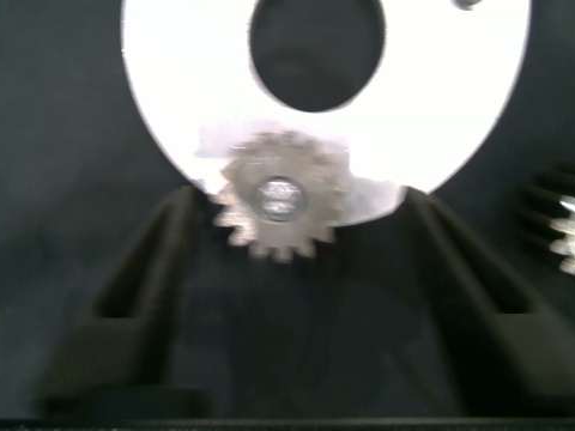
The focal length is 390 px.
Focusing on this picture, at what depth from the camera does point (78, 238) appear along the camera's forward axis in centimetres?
16.4

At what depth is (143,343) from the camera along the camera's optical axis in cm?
7.1

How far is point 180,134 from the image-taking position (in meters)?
0.14

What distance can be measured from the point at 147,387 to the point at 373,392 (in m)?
0.14

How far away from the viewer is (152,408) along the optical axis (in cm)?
6.1

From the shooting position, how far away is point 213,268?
0.17m

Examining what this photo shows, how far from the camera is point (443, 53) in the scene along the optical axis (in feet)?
0.45

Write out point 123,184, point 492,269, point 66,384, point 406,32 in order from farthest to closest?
point 123,184 → point 406,32 → point 492,269 → point 66,384

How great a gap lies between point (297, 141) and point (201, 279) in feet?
0.24

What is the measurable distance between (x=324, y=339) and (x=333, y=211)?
0.08 meters

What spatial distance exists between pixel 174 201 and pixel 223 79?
0.05 m

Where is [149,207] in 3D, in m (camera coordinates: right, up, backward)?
(-0.058, 0.003, -0.159)

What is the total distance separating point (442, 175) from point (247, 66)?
0.08m

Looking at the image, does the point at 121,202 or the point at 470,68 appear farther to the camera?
the point at 121,202

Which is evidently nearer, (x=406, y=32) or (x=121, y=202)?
(x=406, y=32)

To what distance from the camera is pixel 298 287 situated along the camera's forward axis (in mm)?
166

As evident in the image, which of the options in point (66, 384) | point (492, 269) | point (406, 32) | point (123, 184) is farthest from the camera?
point (123, 184)

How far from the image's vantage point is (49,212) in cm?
16.1

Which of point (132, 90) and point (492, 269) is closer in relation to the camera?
point (492, 269)

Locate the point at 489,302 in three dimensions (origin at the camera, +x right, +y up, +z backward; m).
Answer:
(0.042, -0.018, -0.085)

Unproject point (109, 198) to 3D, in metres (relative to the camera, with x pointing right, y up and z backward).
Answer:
(-0.075, 0.007, -0.159)

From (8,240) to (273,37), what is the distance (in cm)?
14.4

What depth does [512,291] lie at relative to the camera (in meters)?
0.09
